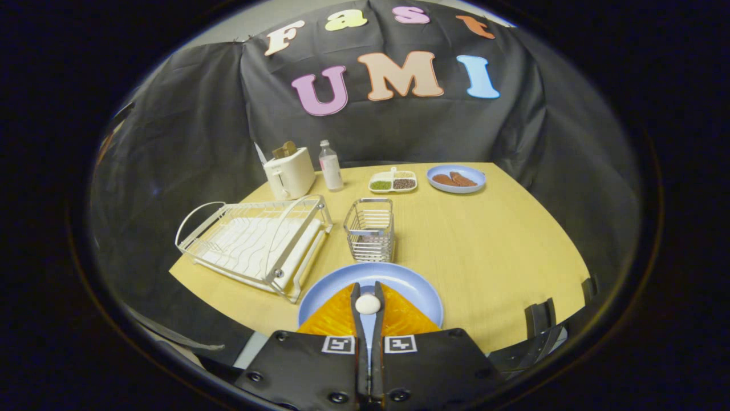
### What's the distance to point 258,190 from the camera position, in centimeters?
approximately 81 cm

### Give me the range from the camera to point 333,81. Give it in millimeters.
approximately 667 mm

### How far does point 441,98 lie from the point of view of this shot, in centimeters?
approximately 63 cm

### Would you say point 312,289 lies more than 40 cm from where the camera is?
no

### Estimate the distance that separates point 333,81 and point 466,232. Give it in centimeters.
approximately 90 cm

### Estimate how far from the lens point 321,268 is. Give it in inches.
approximately 14 in

